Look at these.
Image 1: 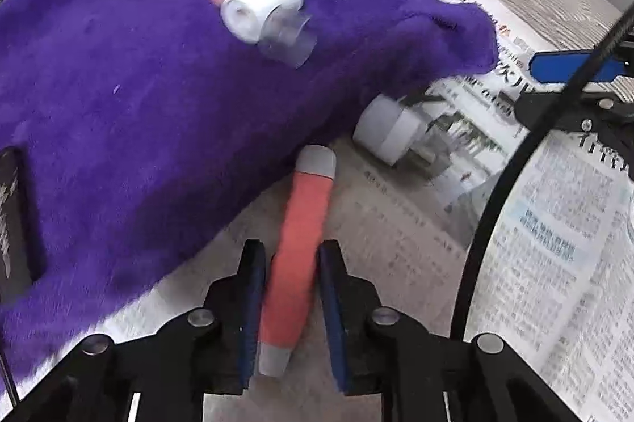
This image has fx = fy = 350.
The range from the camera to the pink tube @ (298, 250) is 4.7 in.
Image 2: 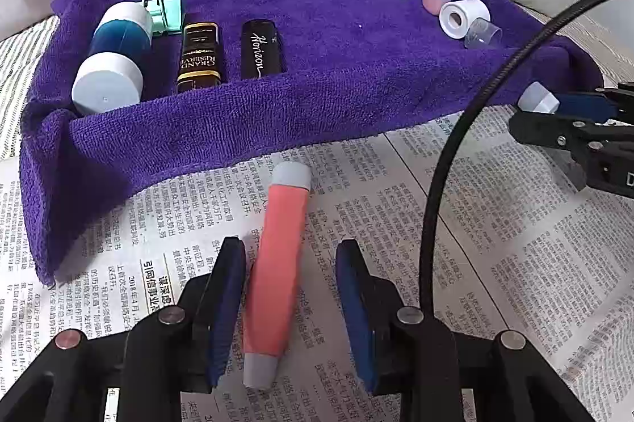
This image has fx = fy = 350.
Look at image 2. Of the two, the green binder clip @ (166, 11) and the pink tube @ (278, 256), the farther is the green binder clip.
